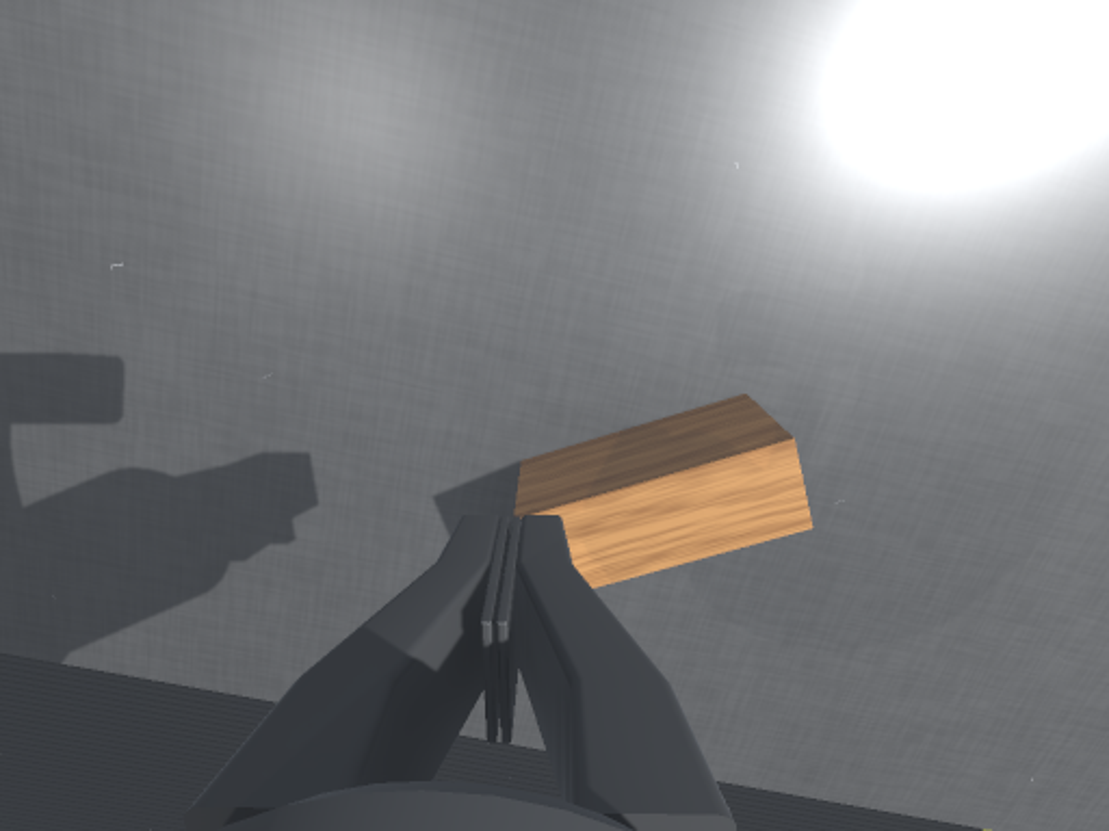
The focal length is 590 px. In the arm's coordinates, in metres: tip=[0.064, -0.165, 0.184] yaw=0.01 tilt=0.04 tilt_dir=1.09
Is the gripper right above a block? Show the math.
Block: at (670, 490)
Going straight down, the gripper lands at: (534, 383)
Gap right in the image ≈ 0.048 m
Gap up in the image ≈ -0.023 m
Image right, in the arm's axes = (cos(yaw), sin(yaw)) = (cos(0.01), sin(0.01)) = (1.000, 0.010)
Image up, in the arm's axes = (-sin(yaw), cos(yaw)) = (-0.010, 1.000)
Move = gap right × image right + gap up × image up = 0.048 × (1.000, 0.010) + (-0.023) × (-0.010, 1.000) = (0.048, -0.023) m
Target = tip + move = (0.064, -0.165) + (0.048, -0.023) = (0.112, -0.188) m
Length of the move = √(0.048² + (-0.023)²) = 0.053 m
Lined up (within 0.02 m)? 0.053 ≥ 0.02, so no
